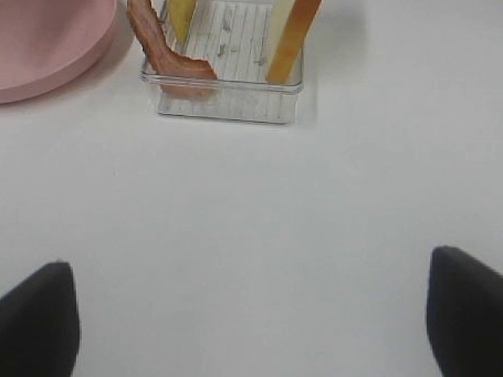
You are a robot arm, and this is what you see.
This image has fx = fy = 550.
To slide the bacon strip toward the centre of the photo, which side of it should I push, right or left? Left.
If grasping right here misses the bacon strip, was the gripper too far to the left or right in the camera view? Right.
